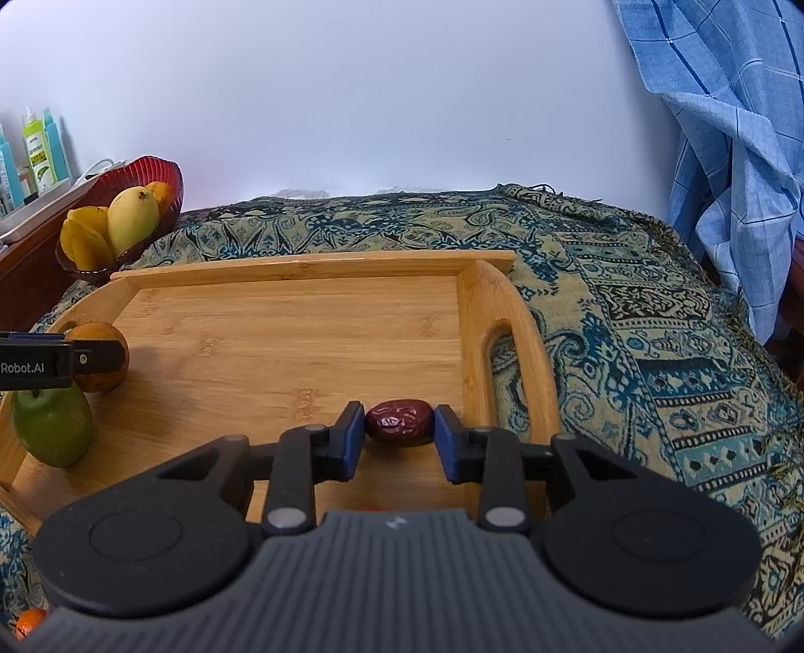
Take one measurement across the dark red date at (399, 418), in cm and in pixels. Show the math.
True span: about 1.8 cm
Edges: (399, 399), (399, 446)
Span in the image = 446 - 399 = 47 px
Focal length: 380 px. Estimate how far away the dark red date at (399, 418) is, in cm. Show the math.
Depth = focal length * true span / span in the image = 380 * 1.8 / 47 = 14.6 cm
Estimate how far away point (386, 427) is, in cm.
13.6
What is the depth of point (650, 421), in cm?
17.3
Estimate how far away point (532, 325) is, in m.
0.18
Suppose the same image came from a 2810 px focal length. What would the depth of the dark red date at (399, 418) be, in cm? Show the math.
Depth = focal length * true span / span in the image = 2810 * 1.8 / 47 = 107.6 cm
